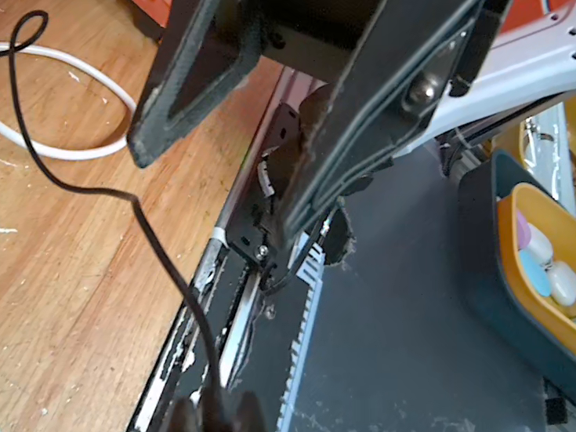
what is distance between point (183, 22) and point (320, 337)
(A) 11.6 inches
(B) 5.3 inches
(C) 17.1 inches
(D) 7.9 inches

(C) 17.1 inches

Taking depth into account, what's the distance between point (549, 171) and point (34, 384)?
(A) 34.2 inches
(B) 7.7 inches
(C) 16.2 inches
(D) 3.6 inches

(A) 34.2 inches

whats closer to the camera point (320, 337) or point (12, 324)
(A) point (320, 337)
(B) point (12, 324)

(B) point (12, 324)

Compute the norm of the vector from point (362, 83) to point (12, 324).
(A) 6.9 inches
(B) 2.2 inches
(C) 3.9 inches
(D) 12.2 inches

(D) 12.2 inches

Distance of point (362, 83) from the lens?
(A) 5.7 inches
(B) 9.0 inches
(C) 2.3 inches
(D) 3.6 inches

(A) 5.7 inches

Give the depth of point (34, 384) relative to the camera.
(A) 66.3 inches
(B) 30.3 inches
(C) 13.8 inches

(C) 13.8 inches

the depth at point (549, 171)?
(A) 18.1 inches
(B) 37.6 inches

(B) 37.6 inches

